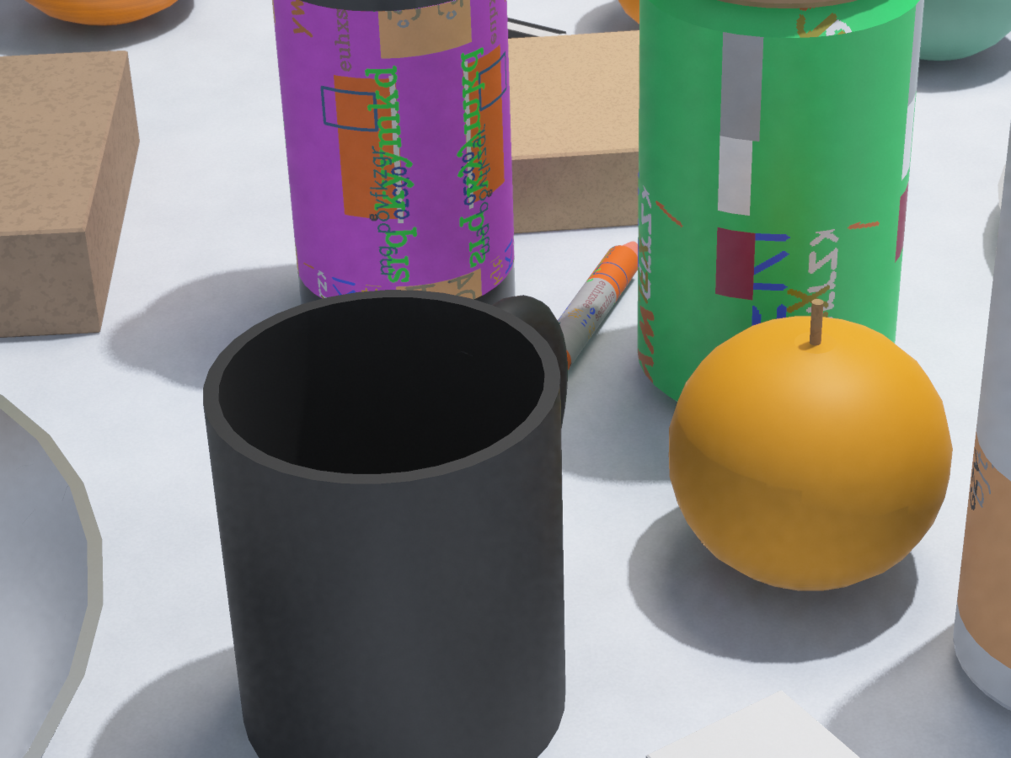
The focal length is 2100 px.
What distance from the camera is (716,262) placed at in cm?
50.0

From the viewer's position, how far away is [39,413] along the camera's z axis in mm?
544

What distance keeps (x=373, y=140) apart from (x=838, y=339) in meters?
0.136

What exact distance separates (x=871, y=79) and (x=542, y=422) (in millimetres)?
136

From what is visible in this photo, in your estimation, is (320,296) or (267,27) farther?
(267,27)

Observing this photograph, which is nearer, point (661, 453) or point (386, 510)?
point (386, 510)

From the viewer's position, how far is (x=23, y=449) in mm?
456

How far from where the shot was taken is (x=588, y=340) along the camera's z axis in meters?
0.560

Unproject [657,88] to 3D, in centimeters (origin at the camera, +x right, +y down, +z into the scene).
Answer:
(3.5, -6.8, 49.1)

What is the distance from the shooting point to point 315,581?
0.390m

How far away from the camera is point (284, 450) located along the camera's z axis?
43.8 cm

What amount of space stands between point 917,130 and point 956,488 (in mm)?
194

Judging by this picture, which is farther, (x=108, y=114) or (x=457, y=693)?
(x=108, y=114)

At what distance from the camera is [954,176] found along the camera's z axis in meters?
0.640

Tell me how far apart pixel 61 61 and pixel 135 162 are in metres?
0.038

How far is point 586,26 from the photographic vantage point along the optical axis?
2.438 ft

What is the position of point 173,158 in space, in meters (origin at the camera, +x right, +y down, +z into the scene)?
(-0.105, -0.070, 0.665)

